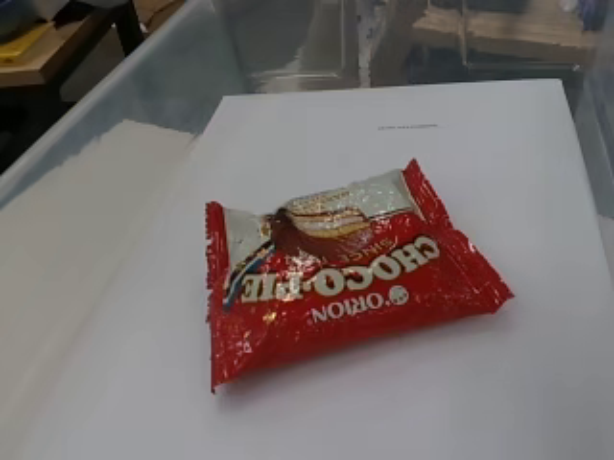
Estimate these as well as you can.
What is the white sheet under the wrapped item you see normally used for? A sheet of paper is normally used for writing or printing on.
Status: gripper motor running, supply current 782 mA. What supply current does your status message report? 782 mA
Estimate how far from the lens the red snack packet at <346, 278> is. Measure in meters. 0.225 meters
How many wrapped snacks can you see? Just one.
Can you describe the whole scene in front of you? I see a shiny red Orion Choco-Pie packet lying on a white sheet of paper, with its lettering upside down from my view. The paper is inside a clear plastic container. Part of a wooden surface with dark supports is visible at the upper left.
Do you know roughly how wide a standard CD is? About 12 cm across.
